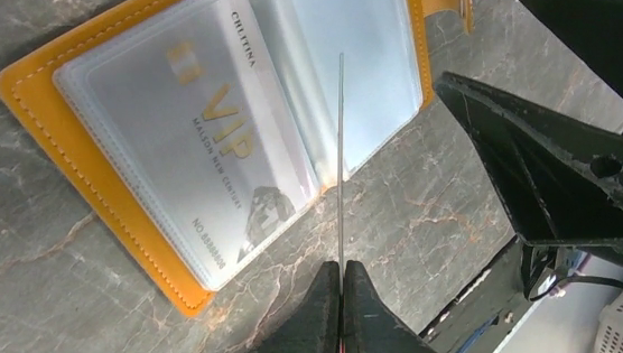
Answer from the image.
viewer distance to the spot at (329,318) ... 3.7 in
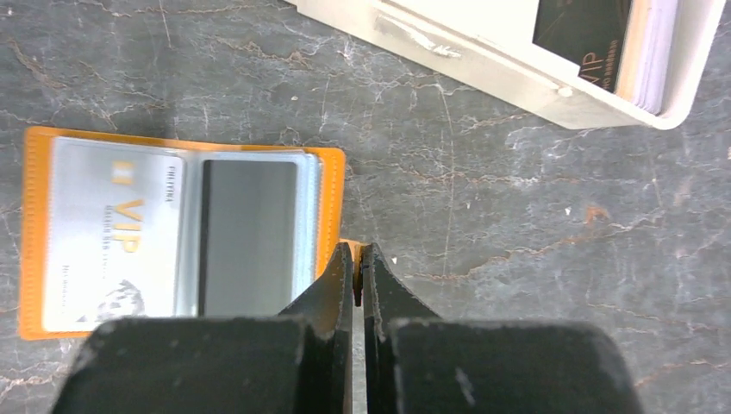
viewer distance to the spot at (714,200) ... 10.7 in
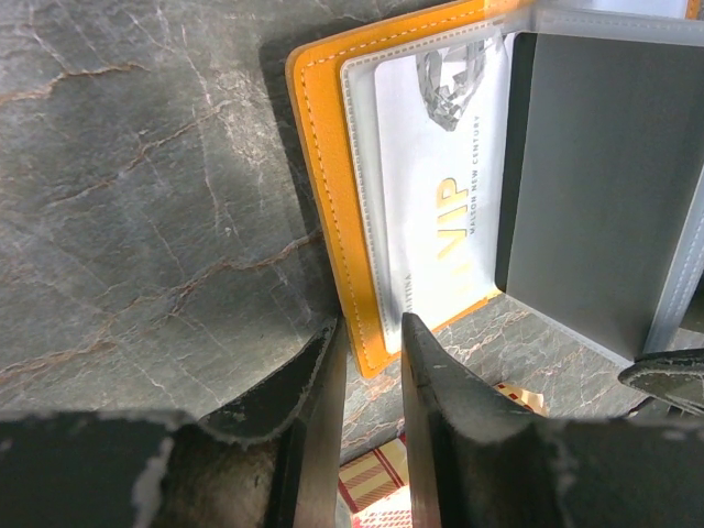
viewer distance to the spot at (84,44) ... 3.6 in
